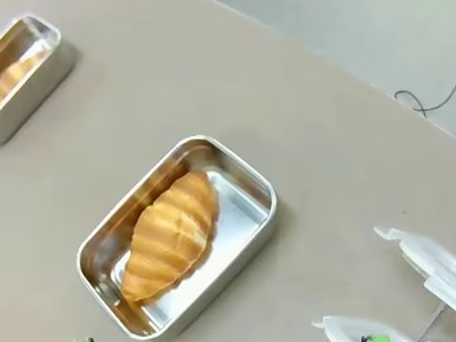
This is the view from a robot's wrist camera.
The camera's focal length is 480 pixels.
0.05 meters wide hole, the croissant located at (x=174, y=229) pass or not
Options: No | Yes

No

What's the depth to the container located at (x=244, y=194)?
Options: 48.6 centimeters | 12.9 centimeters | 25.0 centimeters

48.6 centimeters

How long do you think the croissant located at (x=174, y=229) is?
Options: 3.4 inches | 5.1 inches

5.1 inches

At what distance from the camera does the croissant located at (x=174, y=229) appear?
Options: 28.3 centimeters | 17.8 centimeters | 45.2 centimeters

45.2 centimeters

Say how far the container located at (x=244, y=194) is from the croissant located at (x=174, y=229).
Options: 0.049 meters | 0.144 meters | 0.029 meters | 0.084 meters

0.084 meters

